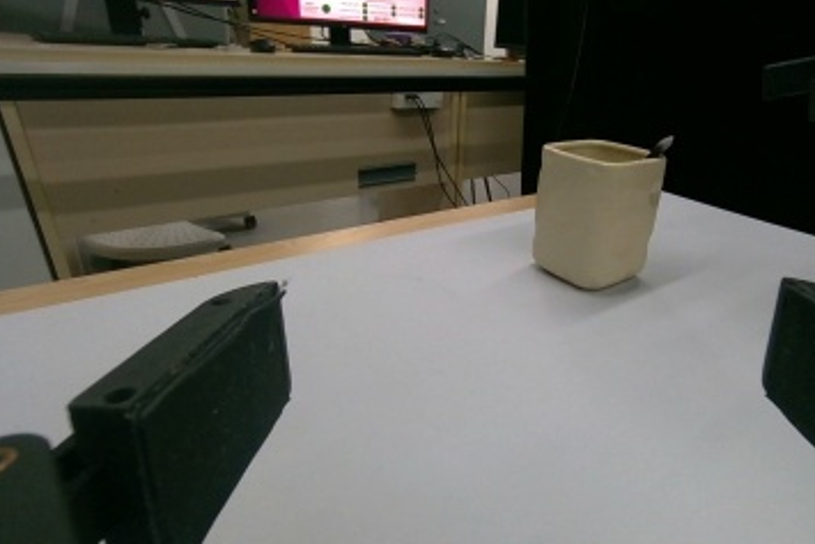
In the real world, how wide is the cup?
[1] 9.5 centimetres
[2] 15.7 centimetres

1

